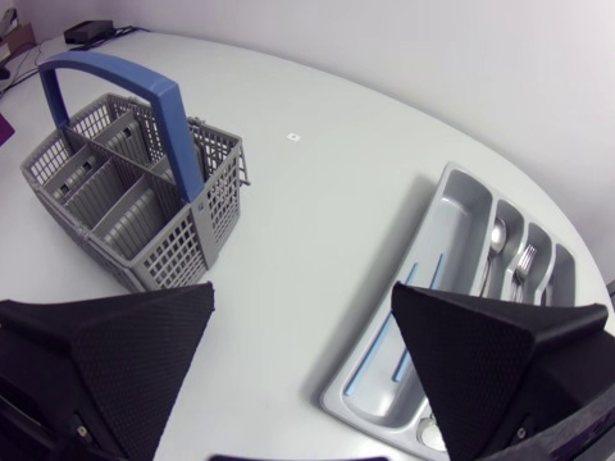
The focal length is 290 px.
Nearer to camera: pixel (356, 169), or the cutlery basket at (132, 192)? cutlery basket at (132, 192)
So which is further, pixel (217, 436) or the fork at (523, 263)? fork at (523, 263)
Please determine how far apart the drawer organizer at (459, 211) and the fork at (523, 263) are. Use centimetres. 13.4
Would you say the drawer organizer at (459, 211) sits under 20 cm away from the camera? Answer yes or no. No.
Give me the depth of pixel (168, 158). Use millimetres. 168
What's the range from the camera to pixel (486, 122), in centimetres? 51.8
